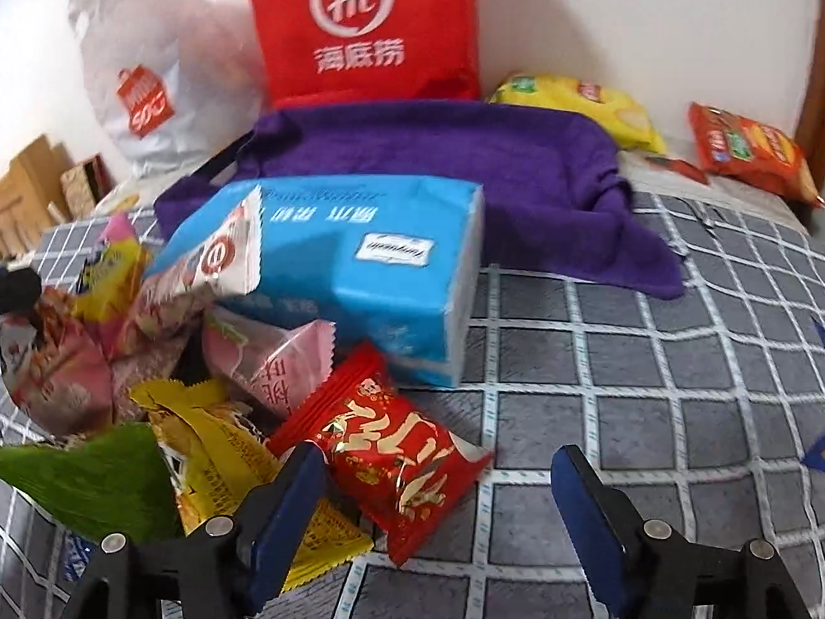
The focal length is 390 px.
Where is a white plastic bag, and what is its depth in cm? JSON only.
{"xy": [173, 77], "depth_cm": 27.9}
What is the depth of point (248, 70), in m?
0.337
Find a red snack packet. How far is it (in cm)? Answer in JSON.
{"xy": [405, 470], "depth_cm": 11.9}
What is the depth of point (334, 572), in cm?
11.9
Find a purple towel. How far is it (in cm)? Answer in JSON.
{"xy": [557, 195], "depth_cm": 25.0}
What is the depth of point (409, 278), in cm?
13.2
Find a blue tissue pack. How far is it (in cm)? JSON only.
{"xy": [381, 258], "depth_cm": 13.7}
